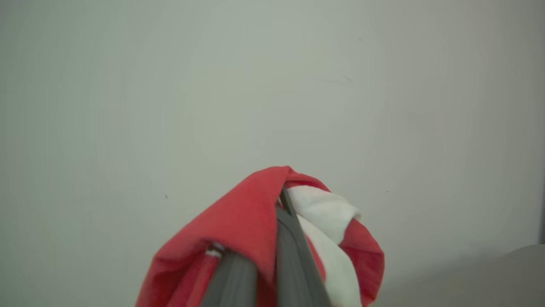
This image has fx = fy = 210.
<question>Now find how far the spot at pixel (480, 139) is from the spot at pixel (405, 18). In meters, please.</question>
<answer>About 0.427 meters apart.</answer>
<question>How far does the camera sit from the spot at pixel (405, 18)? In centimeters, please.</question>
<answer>Roughly 53.6 centimeters from the viewpoint.</answer>
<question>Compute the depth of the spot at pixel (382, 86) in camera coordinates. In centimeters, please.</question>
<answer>The camera is 54.4 centimeters from the spot at pixel (382, 86).</answer>
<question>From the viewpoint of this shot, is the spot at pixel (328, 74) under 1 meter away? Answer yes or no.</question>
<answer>yes</answer>
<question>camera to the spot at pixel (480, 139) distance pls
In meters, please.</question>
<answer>It's roughly 0.608 meters from the lens.</answer>
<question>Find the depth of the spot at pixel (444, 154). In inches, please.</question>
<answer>Its depth is about 23.9 inches.</answer>
